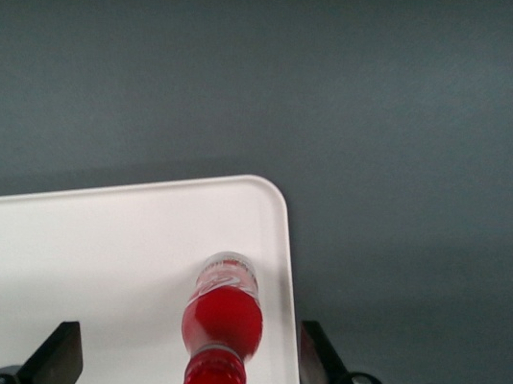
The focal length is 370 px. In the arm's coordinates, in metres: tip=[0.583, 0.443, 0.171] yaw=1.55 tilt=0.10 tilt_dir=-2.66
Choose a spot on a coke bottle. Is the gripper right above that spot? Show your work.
Coke bottle: at (222, 339)
Where the gripper would land: (210, 251)
Gap right in the image ≈ 0.013 m
Gap up in the image ≈ -0.022 m
Image right, in the arm's axes = (cos(yaw), sin(yaw)) = (cos(1.55), sin(1.55)) = (0.021, 1.000)
Image up, in the arm's axes = (-sin(yaw), cos(yaw)) = (-1.000, 0.021)
Move = gap right * image right + gap up * image up = 0.013 * (0.021, 1.000) + (-0.022) * (-1.000, 0.021) = (0.022, 0.013) m
Target = tip + move = (0.583, 0.443) + (0.022, 0.013) = (0.605, 0.456) m
Distance to move = sqrt(0.022^2 + 0.013^2) = 0.026 m
Lined up (within 0.02 m)? 0.026 >= 0.02, so no
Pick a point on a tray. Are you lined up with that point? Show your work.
Tray: at (43, 269)
Where the gripper would land: (210, 251)
Gap right in the image ≈ -0.159 m
Gap up in the image ≈ -0.016 m
Image right, in the arm's axes = (cos(yaw), sin(yaw)) = (cos(1.55), sin(1.55)) = (0.021, 1.000)
Image up, in the arm's axes = (-sin(yaw), cos(yaw)) = (-1.000, 0.021)
Move = gap right * image right + gap up * image up = -0.159 * (0.021, 1.000) + (-0.016) * (-1.000, 0.021) = (0.013, -0.159) m
Target = tip + move = (0.583, 0.443) + (0.013, -0.159) = (0.596, 0.284) m
Distance to move = sqrt(0.013^2 + (-0.159)^2) = 0.160 m
Lined up (within 0.02 m)? 0.160 >= 0.02, so no
